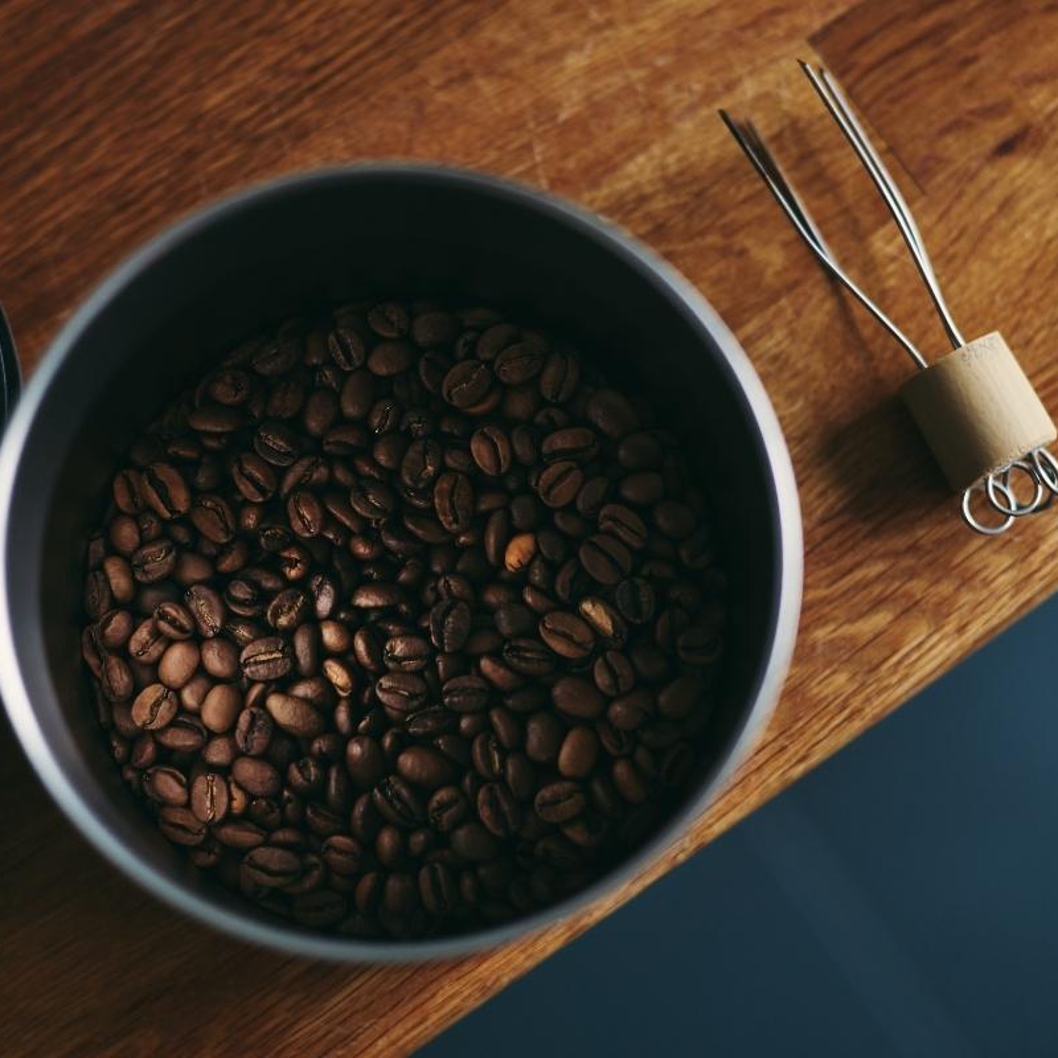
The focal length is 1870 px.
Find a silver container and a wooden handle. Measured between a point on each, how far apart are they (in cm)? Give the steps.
Silver container: at (329, 267), depth ≈ 32.5 cm
Wooden handle: at (977, 410), depth ≈ 33.2 cm
Gap across the image ≈ 11.7 cm
Depth gap = 33.2 - 32.5 = 0.7 cm
Distance = √(gap across the image² + depth gap²) = √(11.7² + 0.7²) = 11.7 cm
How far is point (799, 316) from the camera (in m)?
0.348
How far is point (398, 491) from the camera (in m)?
0.341
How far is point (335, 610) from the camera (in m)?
0.337
